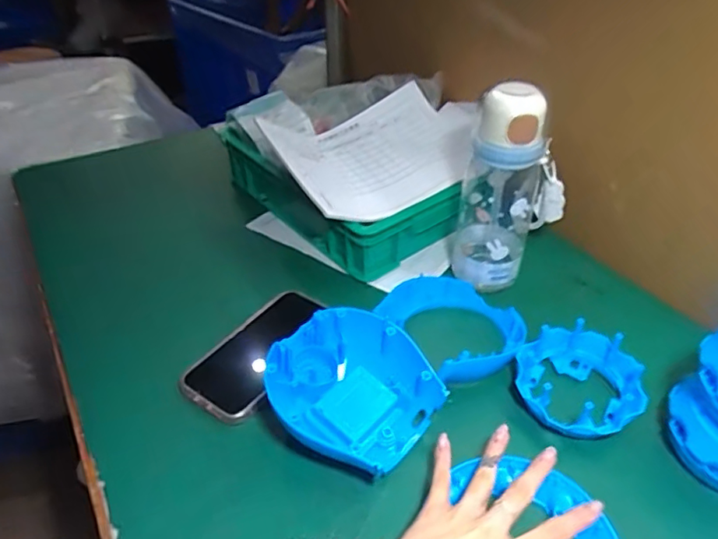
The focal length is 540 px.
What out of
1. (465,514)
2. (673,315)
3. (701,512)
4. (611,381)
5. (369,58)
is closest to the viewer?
(465,514)

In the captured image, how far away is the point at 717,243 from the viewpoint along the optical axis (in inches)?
24.08

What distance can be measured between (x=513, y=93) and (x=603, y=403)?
0.970 feet

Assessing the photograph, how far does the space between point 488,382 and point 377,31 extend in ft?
2.11

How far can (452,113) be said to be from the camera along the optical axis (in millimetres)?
769

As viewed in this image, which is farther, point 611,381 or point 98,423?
point 98,423

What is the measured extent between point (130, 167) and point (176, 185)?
8.7 centimetres

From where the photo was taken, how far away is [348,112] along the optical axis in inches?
30.92

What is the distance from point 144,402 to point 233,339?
49.5 centimetres

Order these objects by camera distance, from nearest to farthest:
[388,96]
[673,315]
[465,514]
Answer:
[465,514], [673,315], [388,96]

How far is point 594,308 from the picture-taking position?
2.062 feet

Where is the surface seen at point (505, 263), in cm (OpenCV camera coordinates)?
(16.2, -0.6, 60.0)

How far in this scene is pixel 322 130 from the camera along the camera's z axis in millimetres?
771

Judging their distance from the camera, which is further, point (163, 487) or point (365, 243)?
point (163, 487)

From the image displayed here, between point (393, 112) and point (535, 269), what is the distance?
301mm

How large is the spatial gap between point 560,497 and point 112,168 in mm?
834

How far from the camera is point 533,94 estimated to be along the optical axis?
0.50 meters

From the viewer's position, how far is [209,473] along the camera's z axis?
39.36 inches

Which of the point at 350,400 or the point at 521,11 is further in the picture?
the point at 521,11

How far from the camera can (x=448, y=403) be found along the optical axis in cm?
51.1

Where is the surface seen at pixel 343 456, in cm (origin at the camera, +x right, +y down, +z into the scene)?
(-1.1, 14.1, 40.9)

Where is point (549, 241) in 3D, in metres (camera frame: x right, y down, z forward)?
(0.233, -0.035, 0.663)

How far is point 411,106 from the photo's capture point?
77.9 centimetres
